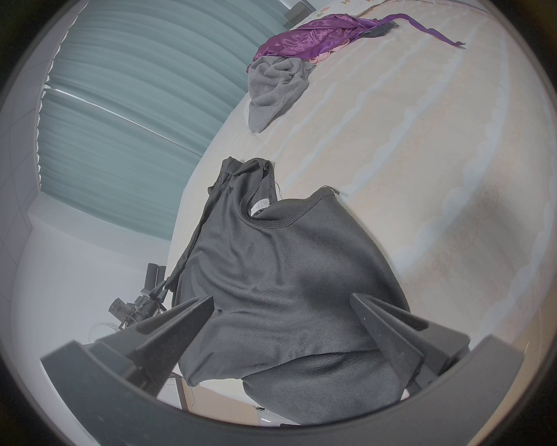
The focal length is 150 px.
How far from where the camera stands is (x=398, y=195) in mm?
97

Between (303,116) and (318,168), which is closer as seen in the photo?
(318,168)

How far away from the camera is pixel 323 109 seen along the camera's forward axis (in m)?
0.19

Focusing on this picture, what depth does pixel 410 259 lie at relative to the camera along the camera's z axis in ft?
0.26

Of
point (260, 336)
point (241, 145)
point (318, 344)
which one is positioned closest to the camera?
point (318, 344)

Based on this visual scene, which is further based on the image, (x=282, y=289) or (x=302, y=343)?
(x=282, y=289)

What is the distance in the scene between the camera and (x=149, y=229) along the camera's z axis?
75.45 inches

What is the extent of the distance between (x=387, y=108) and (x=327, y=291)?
0.20 meters

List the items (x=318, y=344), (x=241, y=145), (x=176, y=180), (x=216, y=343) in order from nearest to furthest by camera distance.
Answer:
(x=318, y=344) → (x=216, y=343) → (x=241, y=145) → (x=176, y=180)

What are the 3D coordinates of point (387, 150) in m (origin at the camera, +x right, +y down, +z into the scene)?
(0.100, -0.066, 0.110)

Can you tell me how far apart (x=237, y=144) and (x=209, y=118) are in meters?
1.20

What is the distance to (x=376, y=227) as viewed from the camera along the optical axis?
0.342 feet

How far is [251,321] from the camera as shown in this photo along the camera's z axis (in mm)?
156

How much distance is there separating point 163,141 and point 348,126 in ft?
5.82

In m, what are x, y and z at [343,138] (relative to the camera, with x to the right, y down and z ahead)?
(0.076, -0.097, 0.151)

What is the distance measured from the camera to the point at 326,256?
124 millimetres

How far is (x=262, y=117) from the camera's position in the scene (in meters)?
0.30

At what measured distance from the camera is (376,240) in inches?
4.01

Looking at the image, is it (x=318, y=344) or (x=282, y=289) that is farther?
(x=282, y=289)

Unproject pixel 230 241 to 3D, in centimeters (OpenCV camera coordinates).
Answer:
(-8.4, 3.1, 25.5)

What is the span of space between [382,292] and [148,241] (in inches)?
110.52

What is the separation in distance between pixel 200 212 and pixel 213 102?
128.2 centimetres

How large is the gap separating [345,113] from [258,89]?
0.23m
